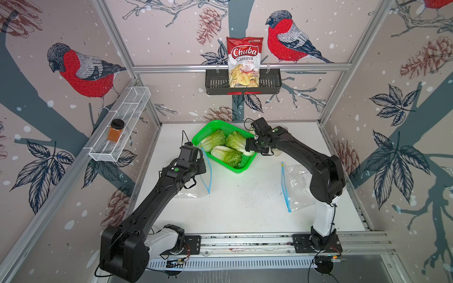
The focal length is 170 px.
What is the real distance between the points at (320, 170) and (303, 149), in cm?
10.2
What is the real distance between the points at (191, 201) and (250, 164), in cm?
35.7
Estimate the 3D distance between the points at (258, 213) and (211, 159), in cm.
38.1
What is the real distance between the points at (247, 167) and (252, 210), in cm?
21.0
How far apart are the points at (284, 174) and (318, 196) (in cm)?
39.4
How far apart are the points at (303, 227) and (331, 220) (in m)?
0.240
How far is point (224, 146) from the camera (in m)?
1.004
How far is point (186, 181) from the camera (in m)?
0.586
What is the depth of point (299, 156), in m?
0.567
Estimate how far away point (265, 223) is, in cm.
80.9
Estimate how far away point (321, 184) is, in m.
0.501
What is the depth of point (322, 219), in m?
0.603
